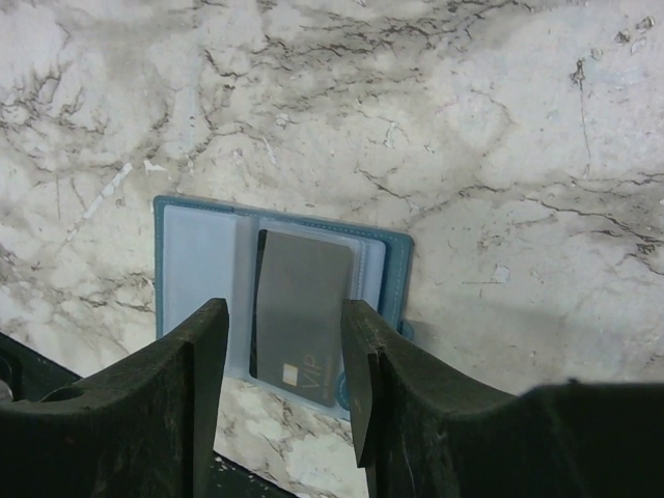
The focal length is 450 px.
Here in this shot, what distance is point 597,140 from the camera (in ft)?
0.583

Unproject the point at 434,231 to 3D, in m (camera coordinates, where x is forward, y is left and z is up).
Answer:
(0.209, -0.046, 0.008)

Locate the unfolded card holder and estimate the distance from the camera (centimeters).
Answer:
(194,259), 25.6 centimeters

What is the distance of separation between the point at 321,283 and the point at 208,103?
0.122 metres

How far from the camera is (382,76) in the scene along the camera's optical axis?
0.208m

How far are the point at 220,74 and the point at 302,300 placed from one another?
0.431 ft

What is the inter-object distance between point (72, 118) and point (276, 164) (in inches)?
6.63

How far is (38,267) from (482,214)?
1.091 feet

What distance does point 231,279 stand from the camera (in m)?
0.247

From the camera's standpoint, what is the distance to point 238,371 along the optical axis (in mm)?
258

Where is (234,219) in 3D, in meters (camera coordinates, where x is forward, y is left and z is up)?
(0.241, 0.053, 0.016)

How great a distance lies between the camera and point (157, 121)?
26.8 cm

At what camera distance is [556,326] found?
0.194 m

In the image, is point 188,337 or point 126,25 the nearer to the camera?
point 188,337

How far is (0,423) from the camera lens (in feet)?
0.132

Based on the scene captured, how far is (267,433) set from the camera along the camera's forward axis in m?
0.270

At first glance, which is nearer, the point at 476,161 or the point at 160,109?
the point at 476,161
